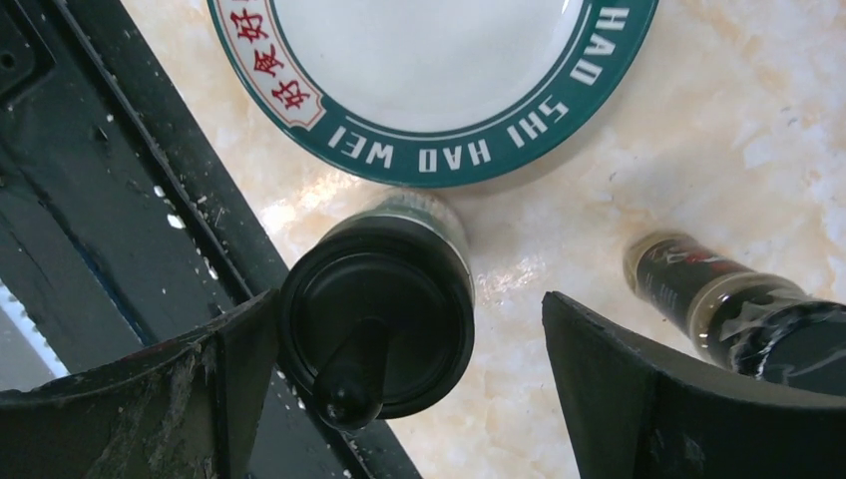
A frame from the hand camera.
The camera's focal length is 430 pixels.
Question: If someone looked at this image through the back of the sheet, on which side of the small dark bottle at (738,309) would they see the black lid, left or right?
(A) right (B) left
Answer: (A)

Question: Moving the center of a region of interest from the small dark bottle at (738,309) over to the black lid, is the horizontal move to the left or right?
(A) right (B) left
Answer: (B)

